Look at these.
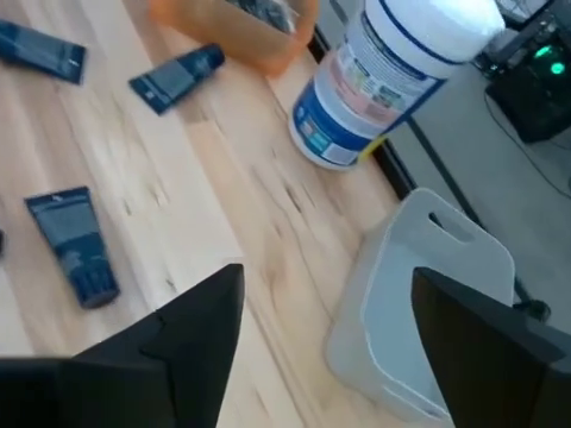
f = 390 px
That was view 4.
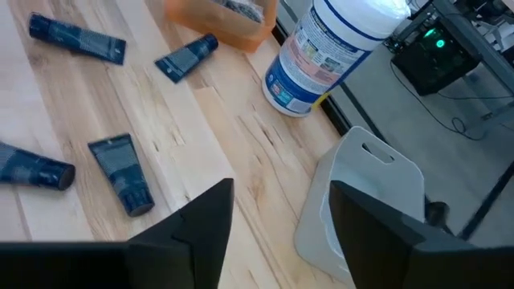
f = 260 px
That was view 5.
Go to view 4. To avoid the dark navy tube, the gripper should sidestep right.
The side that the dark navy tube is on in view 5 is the left.
